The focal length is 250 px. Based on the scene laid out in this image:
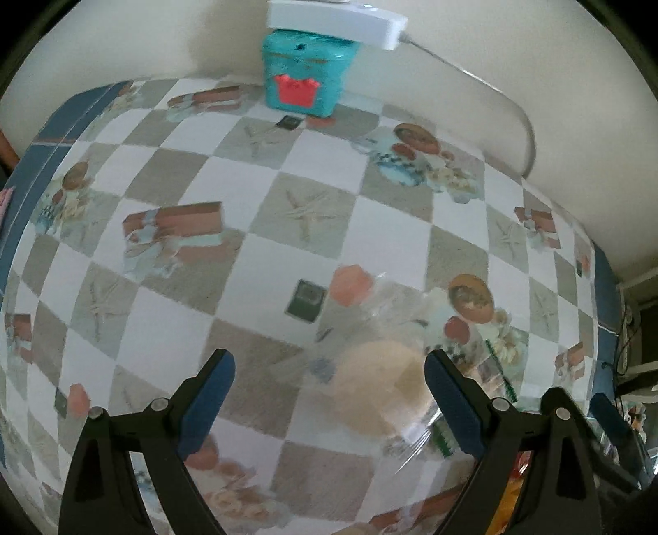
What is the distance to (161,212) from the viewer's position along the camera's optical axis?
0.162 m

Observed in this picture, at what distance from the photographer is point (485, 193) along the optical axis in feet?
0.727

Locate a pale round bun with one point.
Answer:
[378,394]

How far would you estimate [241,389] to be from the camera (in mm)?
140

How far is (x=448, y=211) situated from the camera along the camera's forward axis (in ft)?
0.667

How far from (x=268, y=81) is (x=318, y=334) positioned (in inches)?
8.97

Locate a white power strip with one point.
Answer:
[337,20]

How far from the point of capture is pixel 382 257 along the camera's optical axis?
0.588 ft

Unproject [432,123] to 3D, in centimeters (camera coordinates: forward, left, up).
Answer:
(23.8, -12.4, 18.9)

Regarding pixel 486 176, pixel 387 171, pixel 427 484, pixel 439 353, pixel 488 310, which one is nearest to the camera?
pixel 439 353

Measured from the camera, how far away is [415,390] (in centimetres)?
12.7

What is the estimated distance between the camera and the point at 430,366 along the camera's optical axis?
103 mm

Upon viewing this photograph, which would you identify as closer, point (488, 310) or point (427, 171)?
point (488, 310)

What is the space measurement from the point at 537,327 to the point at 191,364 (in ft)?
1.002

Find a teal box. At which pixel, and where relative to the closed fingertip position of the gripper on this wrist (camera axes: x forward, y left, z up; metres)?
(306,78), offset (0.034, 0.019, 0.211)

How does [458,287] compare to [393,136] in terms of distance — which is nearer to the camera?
[458,287]

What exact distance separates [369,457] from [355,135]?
0.269 meters

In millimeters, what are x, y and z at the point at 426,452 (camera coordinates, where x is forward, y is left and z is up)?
(145, -72, -124)

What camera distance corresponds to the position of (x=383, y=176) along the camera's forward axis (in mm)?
201

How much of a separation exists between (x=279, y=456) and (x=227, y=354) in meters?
0.087
